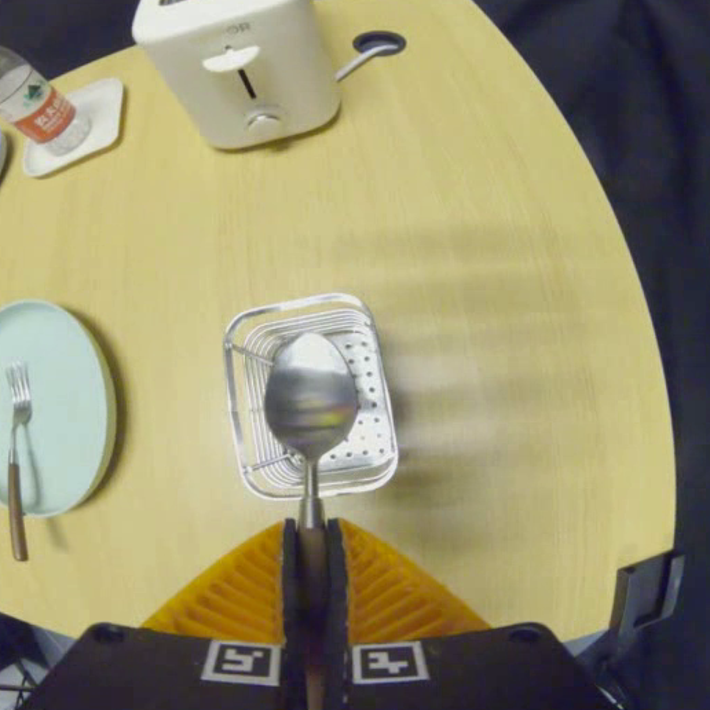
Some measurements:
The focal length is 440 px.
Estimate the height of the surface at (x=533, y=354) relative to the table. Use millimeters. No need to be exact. Its height is 0 millimetres.
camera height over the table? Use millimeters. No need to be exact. The camera is at 298 millimetres.
